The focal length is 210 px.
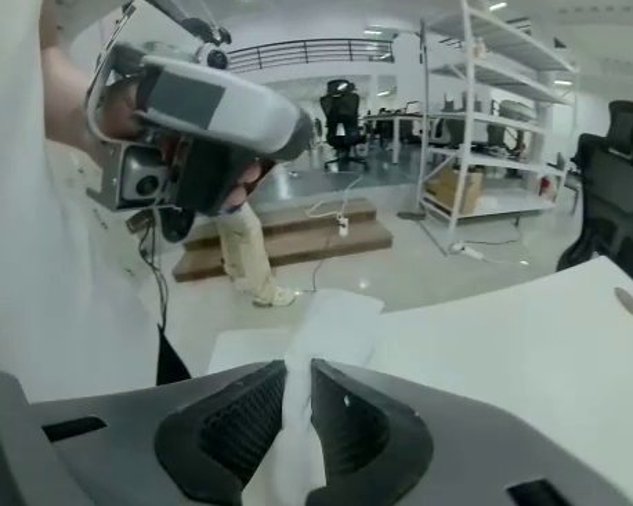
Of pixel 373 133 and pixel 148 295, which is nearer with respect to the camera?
pixel 148 295

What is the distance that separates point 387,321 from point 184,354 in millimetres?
1266

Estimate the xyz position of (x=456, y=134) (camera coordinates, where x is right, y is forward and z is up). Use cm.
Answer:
(152.6, 189.2, 127.1)

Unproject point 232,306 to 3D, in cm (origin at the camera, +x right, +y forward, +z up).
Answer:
(-53.5, 125.0, -34.3)

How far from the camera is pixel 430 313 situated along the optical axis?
16.9 cm

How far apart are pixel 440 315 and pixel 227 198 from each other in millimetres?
195

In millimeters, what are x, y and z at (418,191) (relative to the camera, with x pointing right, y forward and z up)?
(1107, 2144, 669)

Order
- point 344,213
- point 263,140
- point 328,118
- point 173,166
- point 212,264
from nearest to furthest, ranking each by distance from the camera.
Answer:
1. point 263,140
2. point 173,166
3. point 212,264
4. point 344,213
5. point 328,118

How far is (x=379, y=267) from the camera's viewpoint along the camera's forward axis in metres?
1.455

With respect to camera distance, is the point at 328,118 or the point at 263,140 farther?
the point at 328,118

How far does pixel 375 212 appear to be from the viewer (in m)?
1.821

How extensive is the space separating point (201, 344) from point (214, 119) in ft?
4.182

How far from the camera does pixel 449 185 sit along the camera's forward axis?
1.714 m

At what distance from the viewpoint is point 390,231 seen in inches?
72.16

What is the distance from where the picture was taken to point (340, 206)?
188.3 centimetres

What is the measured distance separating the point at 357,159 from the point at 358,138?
1.179 ft

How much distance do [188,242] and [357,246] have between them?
1427mm

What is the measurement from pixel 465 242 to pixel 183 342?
7.391 ft

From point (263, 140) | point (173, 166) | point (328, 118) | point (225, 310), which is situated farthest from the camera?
point (328, 118)

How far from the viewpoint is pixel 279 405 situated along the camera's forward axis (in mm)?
92

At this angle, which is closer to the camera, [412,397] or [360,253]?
[412,397]

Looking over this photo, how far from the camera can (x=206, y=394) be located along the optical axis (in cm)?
5.5

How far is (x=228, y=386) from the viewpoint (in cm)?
6.5
